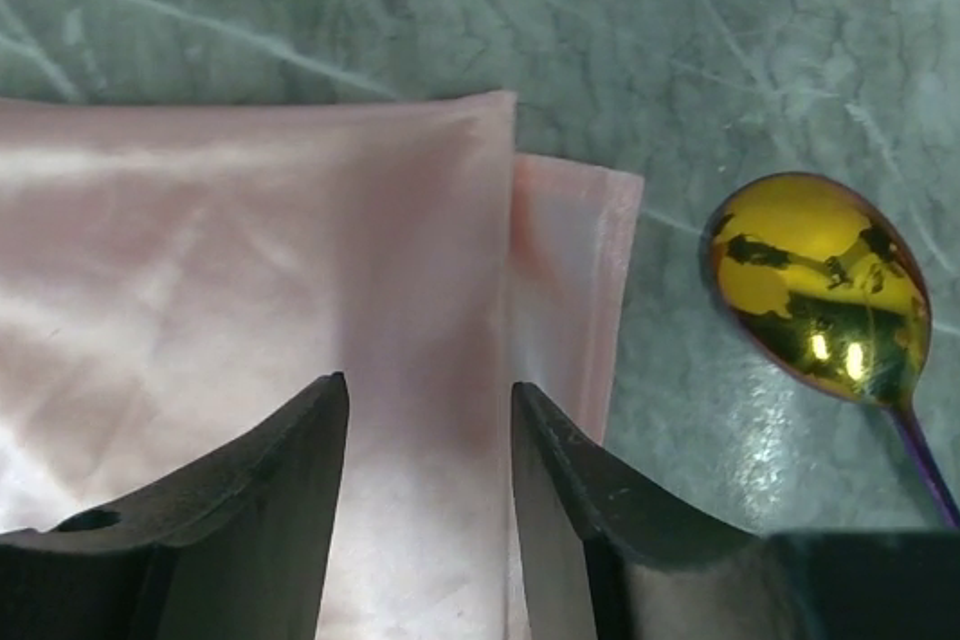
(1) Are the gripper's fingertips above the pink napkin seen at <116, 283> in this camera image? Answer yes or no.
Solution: No.
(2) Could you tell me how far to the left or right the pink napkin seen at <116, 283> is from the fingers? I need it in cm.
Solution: 8.2 cm left.
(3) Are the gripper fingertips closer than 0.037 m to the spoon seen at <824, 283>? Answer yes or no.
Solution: No.
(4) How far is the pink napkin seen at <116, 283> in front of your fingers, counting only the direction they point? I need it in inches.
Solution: Approx. 1.5 in.
